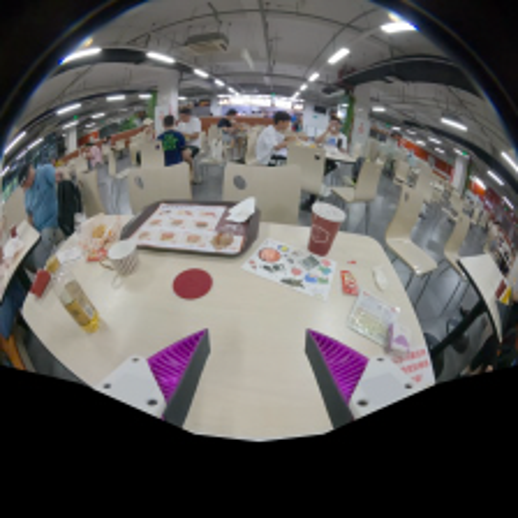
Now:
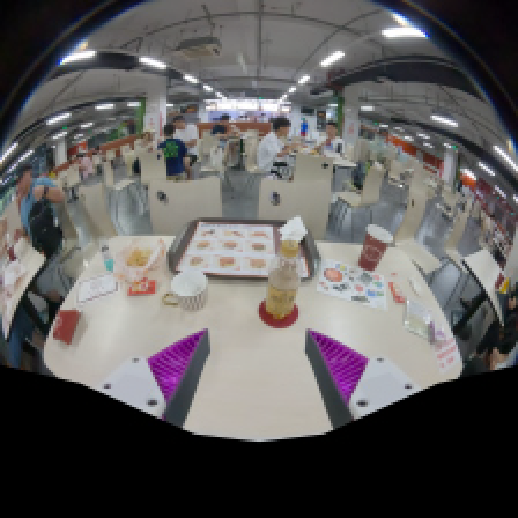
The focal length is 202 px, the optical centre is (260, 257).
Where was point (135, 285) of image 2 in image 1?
[93, 253]
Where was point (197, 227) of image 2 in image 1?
[158, 208]
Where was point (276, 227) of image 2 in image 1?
[227, 208]
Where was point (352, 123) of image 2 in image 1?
[362, 123]
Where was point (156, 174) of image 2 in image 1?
[154, 164]
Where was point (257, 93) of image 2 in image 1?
[271, 90]
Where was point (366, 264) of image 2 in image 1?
[314, 247]
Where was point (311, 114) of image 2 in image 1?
[323, 113]
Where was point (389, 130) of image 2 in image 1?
[402, 133]
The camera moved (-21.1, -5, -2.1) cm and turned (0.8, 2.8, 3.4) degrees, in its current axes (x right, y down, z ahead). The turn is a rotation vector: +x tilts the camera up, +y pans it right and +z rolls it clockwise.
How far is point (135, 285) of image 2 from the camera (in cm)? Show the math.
Match in image 1: (93, 253)
Lens distortion: too large to triangulate
Depth by eye ≈ 46.3 cm
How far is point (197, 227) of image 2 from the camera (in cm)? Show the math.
Match in image 1: (158, 208)
Lens distortion: too large to triangulate
Depth by eye ≈ 70.3 cm
